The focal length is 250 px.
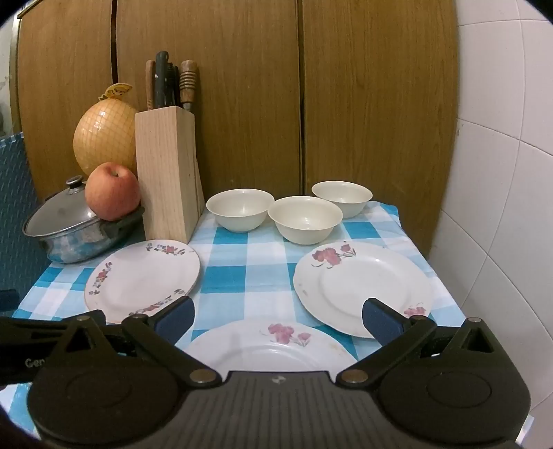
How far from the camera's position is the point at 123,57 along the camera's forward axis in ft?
1.173

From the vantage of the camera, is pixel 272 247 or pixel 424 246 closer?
pixel 272 247

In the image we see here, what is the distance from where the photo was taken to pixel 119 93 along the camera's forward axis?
0.346 meters

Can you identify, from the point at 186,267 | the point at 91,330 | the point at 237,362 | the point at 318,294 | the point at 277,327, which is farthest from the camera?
the point at 186,267

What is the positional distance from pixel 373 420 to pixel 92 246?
44.1 centimetres

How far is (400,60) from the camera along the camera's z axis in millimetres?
391

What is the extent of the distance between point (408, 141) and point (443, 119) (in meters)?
0.116

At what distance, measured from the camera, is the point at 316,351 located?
22.7 cm

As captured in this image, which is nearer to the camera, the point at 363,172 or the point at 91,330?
the point at 91,330

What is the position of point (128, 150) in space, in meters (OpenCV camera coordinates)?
(-0.240, -0.144, 0.348)

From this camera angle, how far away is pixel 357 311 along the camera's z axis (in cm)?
28.0

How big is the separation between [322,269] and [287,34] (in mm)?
429

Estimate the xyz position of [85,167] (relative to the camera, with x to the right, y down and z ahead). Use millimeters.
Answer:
(-328, -124, 340)

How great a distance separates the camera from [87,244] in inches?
13.12

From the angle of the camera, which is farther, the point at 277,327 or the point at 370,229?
the point at 370,229

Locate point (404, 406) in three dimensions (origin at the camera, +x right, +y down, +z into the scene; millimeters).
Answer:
(27, 36, 42)

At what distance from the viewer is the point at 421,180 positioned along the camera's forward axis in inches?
20.87

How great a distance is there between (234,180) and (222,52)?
267 millimetres

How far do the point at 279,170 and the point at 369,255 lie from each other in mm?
263

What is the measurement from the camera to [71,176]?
1.606ft

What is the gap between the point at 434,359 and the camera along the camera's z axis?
56mm

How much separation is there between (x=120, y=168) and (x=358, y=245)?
367 mm

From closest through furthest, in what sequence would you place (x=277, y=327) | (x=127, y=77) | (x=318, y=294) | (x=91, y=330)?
(x=91, y=330)
(x=277, y=327)
(x=318, y=294)
(x=127, y=77)
